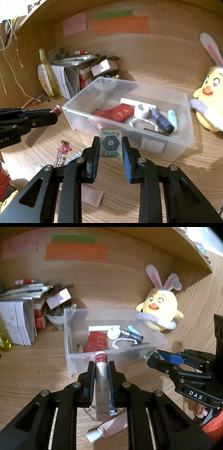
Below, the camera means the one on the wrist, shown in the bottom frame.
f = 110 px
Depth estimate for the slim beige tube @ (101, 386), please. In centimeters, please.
10.5 centimeters
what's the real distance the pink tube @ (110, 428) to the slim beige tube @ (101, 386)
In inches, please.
4.3 inches
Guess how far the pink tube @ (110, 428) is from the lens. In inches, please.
5.3 inches
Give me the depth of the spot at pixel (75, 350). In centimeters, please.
24.4 centimeters
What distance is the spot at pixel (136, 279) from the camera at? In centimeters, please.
37.8 centimeters
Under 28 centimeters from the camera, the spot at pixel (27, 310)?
yep
